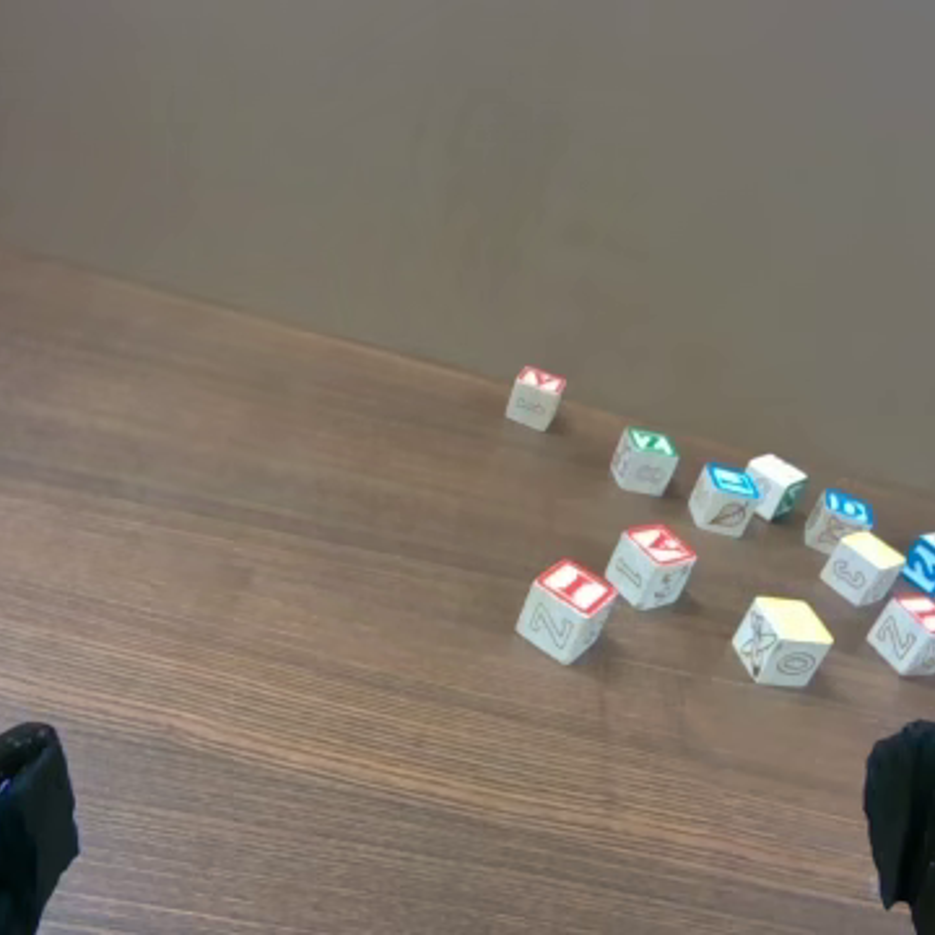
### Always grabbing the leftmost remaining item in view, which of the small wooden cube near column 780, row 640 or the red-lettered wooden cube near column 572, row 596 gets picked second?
The small wooden cube.

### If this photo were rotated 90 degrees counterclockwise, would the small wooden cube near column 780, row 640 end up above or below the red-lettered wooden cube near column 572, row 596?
Above.

